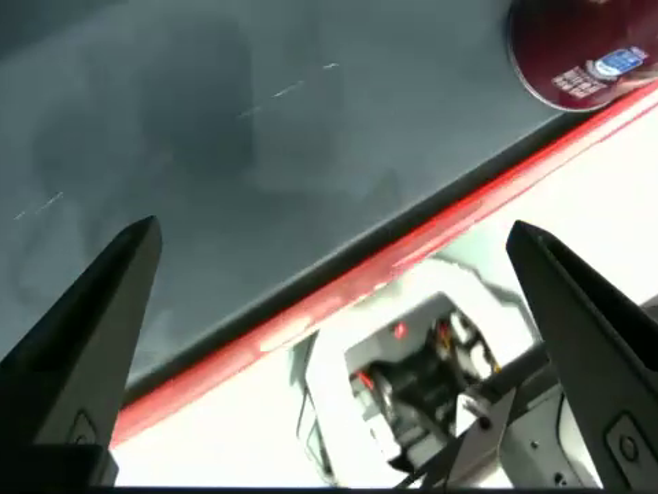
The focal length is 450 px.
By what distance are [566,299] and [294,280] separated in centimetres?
12.1

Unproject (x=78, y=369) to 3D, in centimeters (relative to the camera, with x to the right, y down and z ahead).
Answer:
(-4.5, 2.2, 7.8)

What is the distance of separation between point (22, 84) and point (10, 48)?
1.6 centimetres

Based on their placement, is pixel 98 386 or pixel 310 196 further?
pixel 310 196

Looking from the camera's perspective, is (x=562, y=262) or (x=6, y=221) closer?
(x=562, y=262)

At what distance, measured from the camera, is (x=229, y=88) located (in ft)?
0.646

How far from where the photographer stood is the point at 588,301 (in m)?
0.095

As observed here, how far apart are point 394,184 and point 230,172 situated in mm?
75

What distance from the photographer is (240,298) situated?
196mm

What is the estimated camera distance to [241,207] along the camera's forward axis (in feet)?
0.645

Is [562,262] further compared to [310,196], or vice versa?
[310,196]

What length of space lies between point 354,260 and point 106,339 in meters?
0.132

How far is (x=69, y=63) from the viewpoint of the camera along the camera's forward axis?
18.5cm

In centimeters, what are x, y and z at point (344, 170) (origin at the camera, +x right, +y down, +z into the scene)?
(0.7, -3.5, 20.6)

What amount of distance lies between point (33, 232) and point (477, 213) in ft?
0.649

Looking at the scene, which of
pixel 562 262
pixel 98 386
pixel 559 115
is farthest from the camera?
pixel 559 115

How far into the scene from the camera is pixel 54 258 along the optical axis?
0.181 m

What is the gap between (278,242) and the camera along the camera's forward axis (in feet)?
0.655

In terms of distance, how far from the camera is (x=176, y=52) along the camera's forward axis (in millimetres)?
193

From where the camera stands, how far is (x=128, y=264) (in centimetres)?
10.3

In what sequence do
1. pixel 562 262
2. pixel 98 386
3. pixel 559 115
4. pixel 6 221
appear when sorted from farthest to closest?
pixel 559 115
pixel 6 221
pixel 562 262
pixel 98 386

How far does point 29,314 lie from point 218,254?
8.2cm

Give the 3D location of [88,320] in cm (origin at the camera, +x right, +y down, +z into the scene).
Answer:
(-4.9, 1.5, 8.8)
